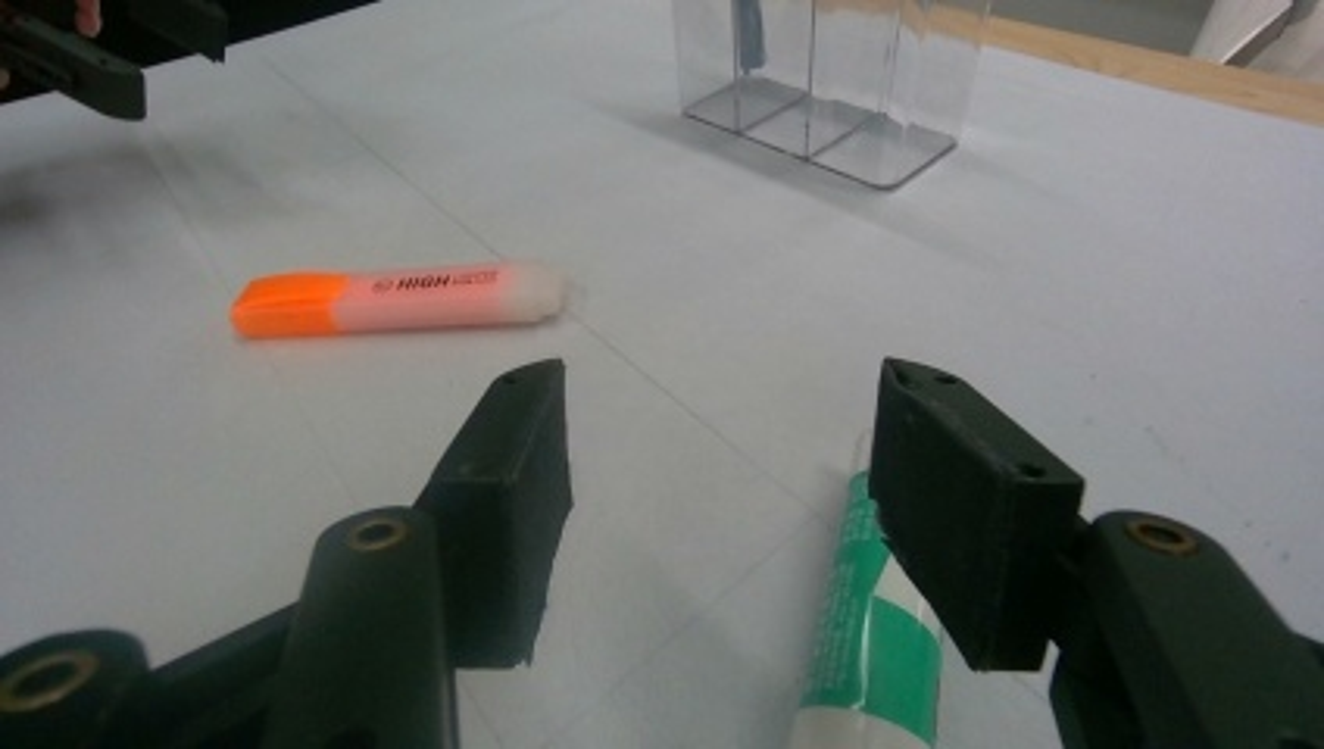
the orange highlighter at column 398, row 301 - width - 21 mm
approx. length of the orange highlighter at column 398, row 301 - 120 mm
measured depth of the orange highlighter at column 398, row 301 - 236 mm
